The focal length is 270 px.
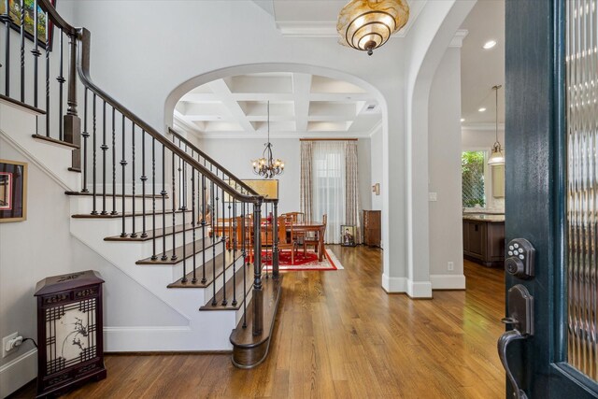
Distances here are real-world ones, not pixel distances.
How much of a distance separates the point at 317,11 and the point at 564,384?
3552 mm

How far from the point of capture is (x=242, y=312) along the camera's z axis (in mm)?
2305

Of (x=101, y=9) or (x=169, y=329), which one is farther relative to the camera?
(x=101, y=9)

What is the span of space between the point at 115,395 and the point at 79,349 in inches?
14.7

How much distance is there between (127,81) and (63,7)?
41.9 inches

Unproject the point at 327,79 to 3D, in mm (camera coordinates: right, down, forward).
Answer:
(502, -2106, 4691)

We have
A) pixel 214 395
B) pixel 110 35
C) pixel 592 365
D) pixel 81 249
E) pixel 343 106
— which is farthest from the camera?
pixel 343 106

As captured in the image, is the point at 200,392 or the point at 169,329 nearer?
the point at 200,392

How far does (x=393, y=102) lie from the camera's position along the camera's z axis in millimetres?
3361

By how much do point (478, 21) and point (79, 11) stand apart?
4704 millimetres

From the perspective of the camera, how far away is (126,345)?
205 centimetres

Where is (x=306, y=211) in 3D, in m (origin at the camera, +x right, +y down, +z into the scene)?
(0.21, 0.33, 7.18)

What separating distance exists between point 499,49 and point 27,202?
17.2ft

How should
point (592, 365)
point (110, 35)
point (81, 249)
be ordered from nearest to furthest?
1. point (592, 365)
2. point (81, 249)
3. point (110, 35)

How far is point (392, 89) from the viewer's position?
3354 mm

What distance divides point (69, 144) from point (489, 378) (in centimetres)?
337

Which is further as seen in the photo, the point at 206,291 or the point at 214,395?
the point at 206,291

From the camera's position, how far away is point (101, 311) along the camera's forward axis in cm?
178

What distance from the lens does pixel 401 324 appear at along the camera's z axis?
8.16ft

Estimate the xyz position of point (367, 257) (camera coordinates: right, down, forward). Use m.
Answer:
(1.41, 1.19, 5.48)

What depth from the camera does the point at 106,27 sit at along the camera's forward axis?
10.5 feet

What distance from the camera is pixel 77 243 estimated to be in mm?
2021

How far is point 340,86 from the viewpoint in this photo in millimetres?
4684
